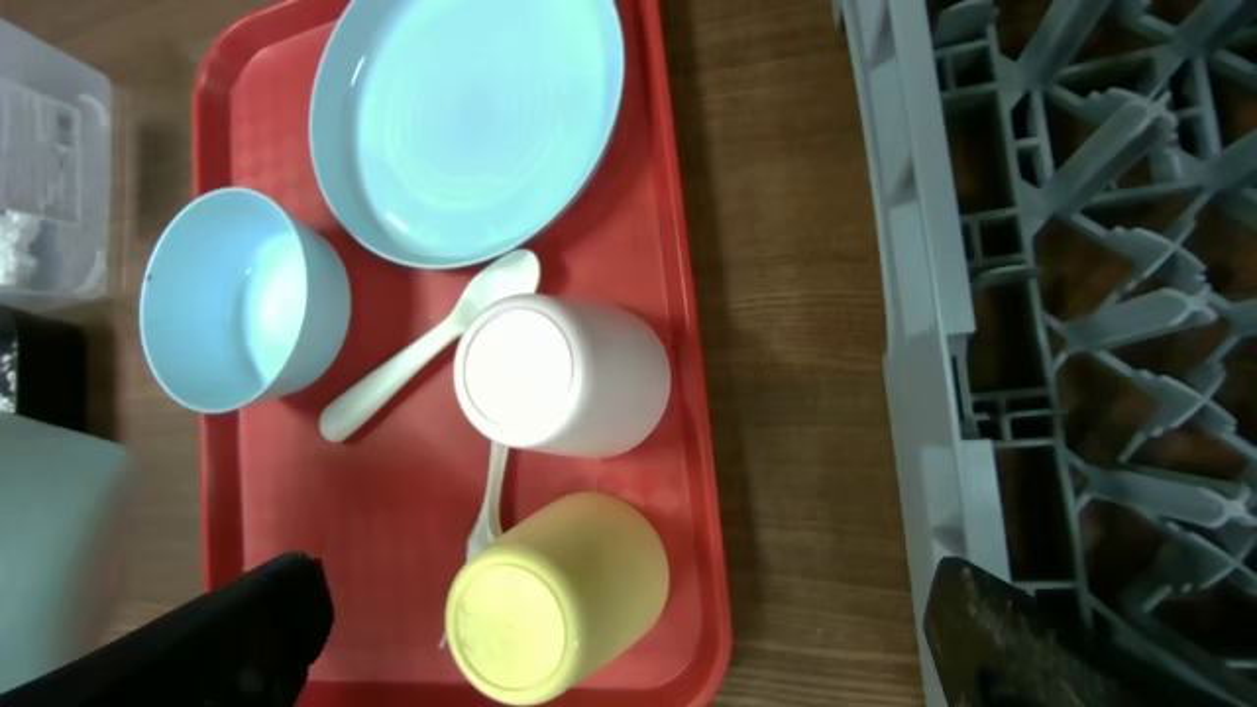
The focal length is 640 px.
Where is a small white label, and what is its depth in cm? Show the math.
Pixel: (42, 120)
Endpoints: (41, 95), (41, 215)
Span in pixels = 215 − 95 = 120 px
Real span ≈ 7.7 cm
Depth = focal length × real span / span in pixels = 640 × 7.7 / 120 = 41.1 cm
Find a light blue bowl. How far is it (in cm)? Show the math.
Pixel: (246, 283)
Endpoints: (141, 324), (342, 266)
Span in pixels = √((342 − 141)² + (324 − 266)²) = 209 px
Real span ≈ 11.8 cm
Depth = focal length × real span / span in pixels = 640 × 11.8 / 209 = 36.1 cm
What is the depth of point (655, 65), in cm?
30.0
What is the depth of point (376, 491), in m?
0.34
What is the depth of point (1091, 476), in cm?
22.4
